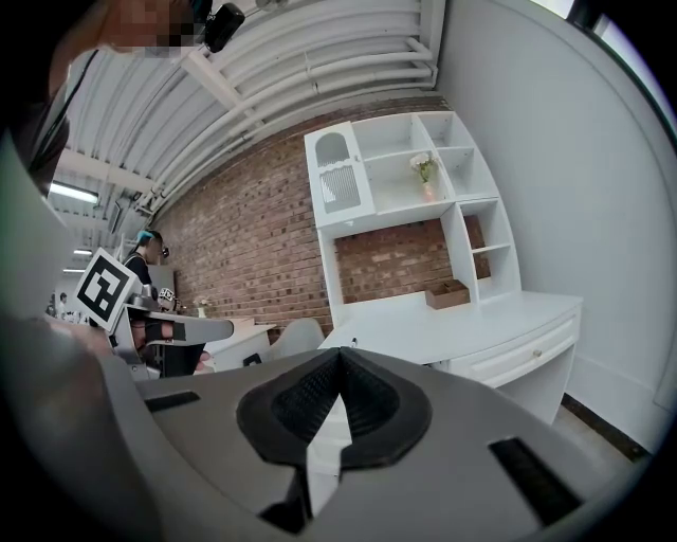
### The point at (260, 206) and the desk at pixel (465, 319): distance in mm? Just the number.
1571

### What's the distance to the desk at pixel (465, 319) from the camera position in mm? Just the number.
512

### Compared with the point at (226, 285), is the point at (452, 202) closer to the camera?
Yes

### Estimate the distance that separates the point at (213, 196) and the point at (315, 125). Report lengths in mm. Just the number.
1334

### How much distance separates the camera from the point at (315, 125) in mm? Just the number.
1197

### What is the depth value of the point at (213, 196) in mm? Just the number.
1428

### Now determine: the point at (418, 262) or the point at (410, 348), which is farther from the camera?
point at (418, 262)

